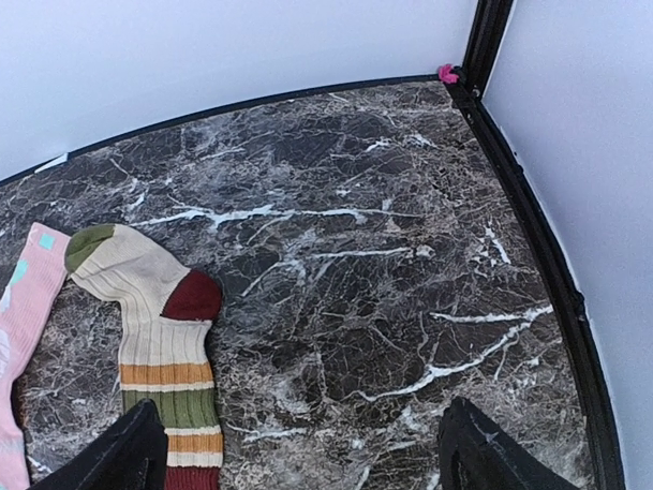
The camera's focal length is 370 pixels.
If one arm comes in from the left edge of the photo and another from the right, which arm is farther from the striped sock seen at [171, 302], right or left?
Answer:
Right
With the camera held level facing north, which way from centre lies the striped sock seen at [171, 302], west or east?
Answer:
West
